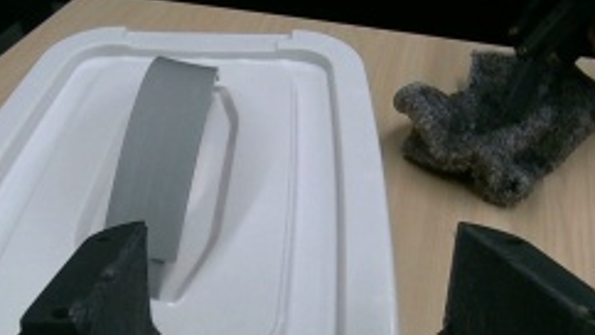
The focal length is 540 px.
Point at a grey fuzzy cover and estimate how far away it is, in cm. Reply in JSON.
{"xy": [500, 153], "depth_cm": 36.1}
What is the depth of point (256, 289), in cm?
17.2
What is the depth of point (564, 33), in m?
0.374
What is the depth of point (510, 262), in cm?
8.3
